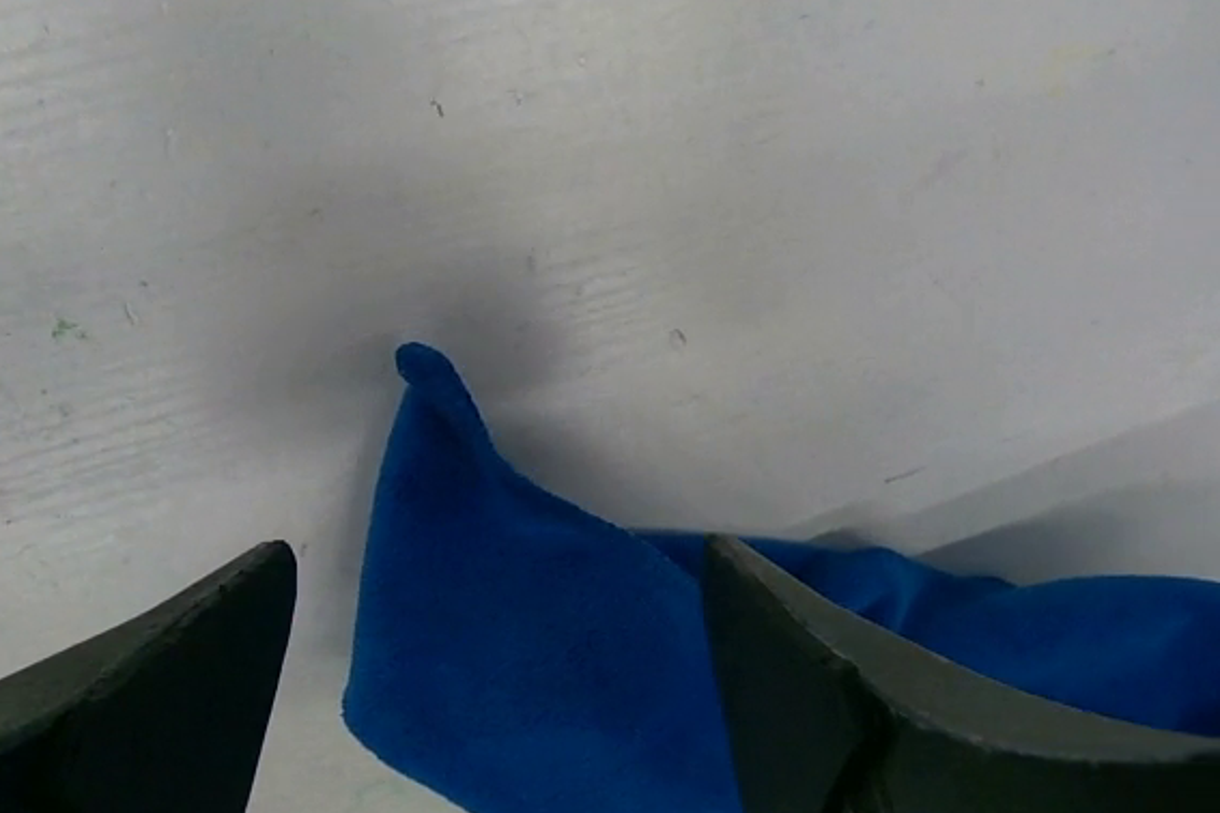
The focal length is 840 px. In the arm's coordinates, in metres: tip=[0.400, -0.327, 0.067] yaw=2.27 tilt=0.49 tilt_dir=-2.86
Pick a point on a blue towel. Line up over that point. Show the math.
Blue towel: pixel (534, 676)
Where the gripper would land: (472, 466)
Gap right in the image ~ 0.011 m
Gap up in the image ~ -0.049 m
Image right, in the arm's axes = (cos(yaw), sin(yaw)) = (cos(2.27), sin(2.27)) = (-0.644, 0.765)
Image up, in the arm's axes = (-sin(yaw), cos(yaw)) = (-0.765, -0.644)
Move = gap right * image right + gap up * image up = 0.011 * (-0.644, 0.765) + (-0.049) * (-0.765, -0.644) = (0.030, 0.040) m
Target = tip + move = (0.400, -0.327) + (0.030, 0.040) = (0.430, -0.287) m
Distance to move = sqrt(0.030**2 + 0.040**2) = 0.050 m
Lined up already (within 0.02 m)? 0.050 >= 0.02, so no
